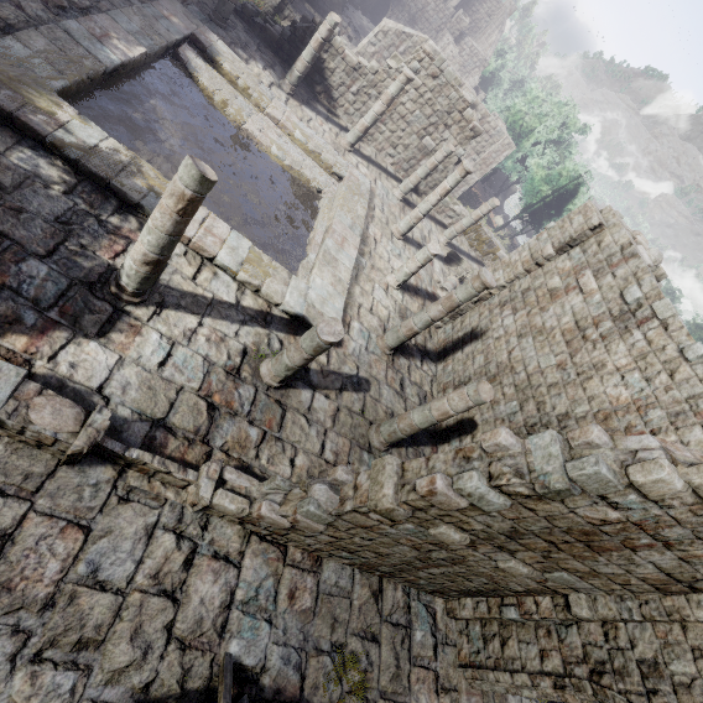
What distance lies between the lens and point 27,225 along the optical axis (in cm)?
685

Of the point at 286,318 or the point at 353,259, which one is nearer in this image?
the point at 286,318

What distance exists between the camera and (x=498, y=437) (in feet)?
16.7

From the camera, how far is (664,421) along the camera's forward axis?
8446 mm

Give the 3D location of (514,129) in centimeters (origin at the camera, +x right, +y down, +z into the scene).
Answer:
(1589, -2176, 3911)

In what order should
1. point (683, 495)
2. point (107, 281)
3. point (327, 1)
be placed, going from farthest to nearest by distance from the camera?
point (327, 1) > point (107, 281) > point (683, 495)

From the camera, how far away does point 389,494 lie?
5535 millimetres

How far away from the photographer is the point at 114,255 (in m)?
7.74

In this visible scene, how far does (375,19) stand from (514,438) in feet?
200

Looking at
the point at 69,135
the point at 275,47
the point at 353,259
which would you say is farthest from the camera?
the point at 275,47

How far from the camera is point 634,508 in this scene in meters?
4.85

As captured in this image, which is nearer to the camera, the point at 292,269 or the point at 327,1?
the point at 292,269

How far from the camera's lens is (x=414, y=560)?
7.49m

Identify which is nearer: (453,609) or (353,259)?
(453,609)

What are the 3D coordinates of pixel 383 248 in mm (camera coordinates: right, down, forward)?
(1270, -4216, 16167)

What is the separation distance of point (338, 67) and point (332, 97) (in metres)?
1.26

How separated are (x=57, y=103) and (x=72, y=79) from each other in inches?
42.5

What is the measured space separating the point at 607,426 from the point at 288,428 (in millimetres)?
7230

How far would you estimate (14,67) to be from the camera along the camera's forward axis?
25.4 ft

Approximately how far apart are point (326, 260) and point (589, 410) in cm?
825

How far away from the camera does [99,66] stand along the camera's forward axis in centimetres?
940

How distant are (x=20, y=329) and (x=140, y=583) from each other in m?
4.30

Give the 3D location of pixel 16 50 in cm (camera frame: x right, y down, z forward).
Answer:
(-699, -629, 799)
